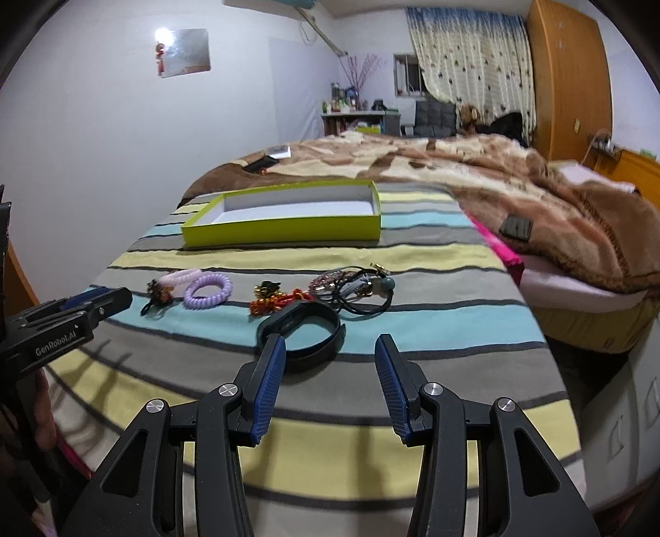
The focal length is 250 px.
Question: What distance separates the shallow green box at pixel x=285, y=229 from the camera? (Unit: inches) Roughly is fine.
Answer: 12 inches

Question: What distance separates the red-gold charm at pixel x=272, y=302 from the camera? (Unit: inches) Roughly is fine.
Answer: 8 inches

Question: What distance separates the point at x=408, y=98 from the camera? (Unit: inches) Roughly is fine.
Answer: 84 inches

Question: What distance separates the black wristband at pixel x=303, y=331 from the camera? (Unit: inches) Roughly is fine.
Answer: 8 inches

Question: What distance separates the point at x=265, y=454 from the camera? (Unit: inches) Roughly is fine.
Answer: 5 inches

